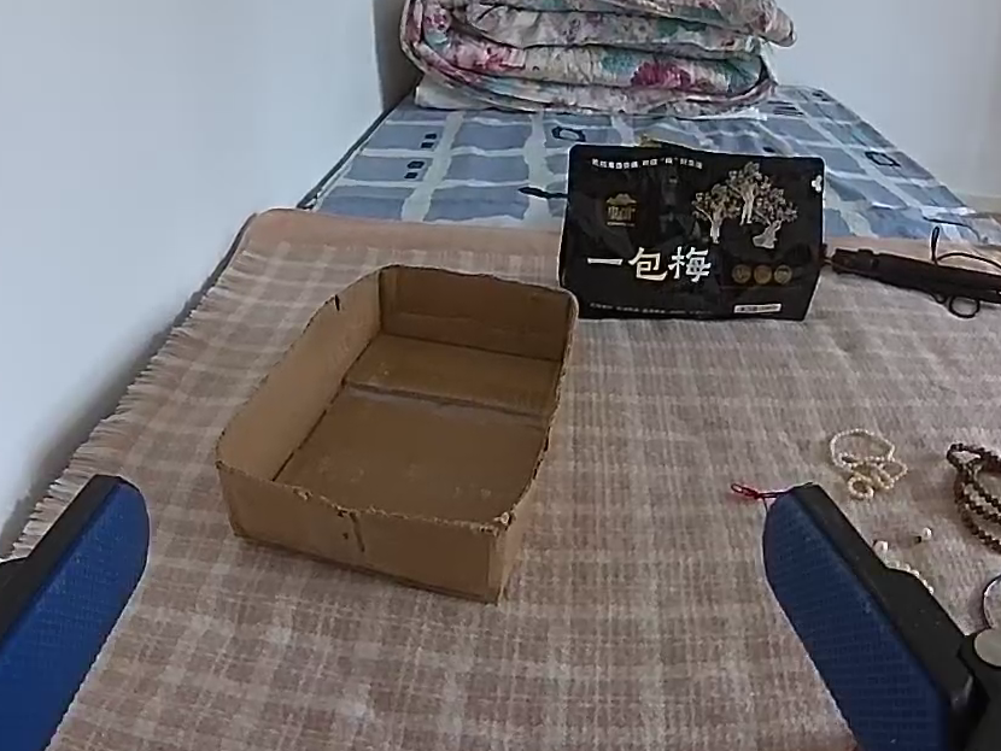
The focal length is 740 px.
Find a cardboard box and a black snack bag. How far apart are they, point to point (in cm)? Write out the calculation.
Cardboard box: at (388, 447), depth ≈ 48.6 cm
Black snack bag: at (671, 229), depth ≈ 62.4 cm
Difference in the image plane ≈ 27.9 cm
Depth difference = 62.4 - 48.6 = 13.8 cm
Total distance = sqrt(difference in the image plane^2 + depth difference^2) = sqrt(27.9^2 + 13.8^2) = 31.1 cm
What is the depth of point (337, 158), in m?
1.156
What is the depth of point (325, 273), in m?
0.734
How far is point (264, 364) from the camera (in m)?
0.582
